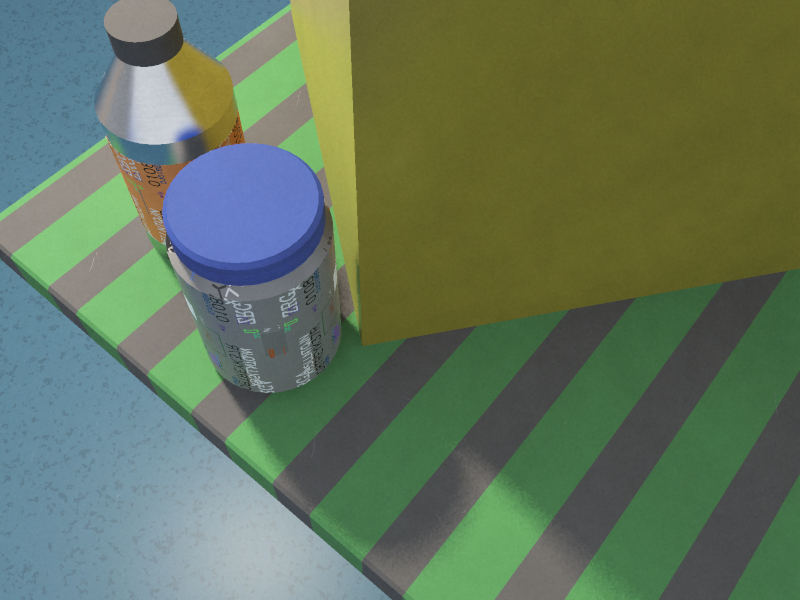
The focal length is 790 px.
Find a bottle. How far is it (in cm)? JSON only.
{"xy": [160, 104], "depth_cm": 34.4}
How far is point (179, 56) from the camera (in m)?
0.343
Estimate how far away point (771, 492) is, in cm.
37.4
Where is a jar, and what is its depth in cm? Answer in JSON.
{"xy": [256, 264], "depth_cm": 30.1}
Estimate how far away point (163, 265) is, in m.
0.433
